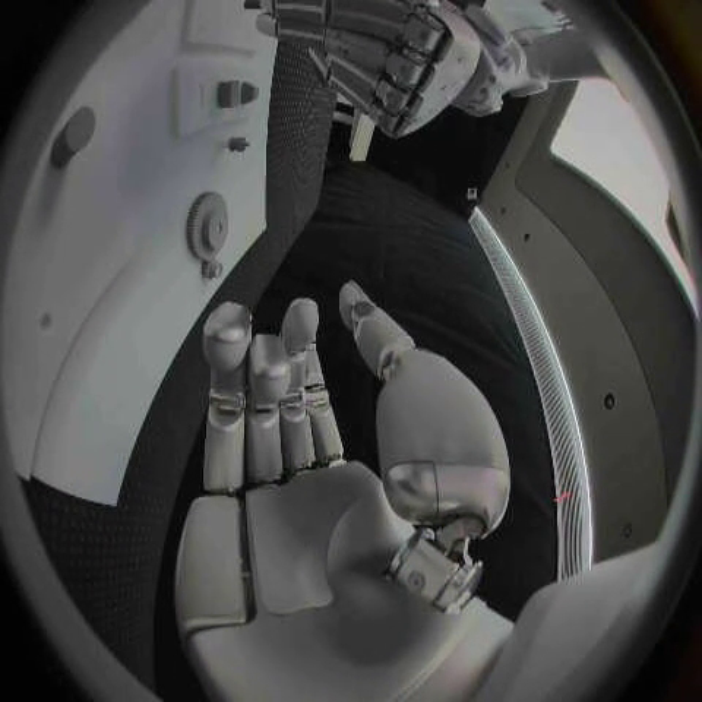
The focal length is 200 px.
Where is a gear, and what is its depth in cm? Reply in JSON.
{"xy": [208, 227], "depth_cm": 15.7}
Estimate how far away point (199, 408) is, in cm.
25.4
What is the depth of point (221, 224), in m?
0.175
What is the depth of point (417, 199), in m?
2.004
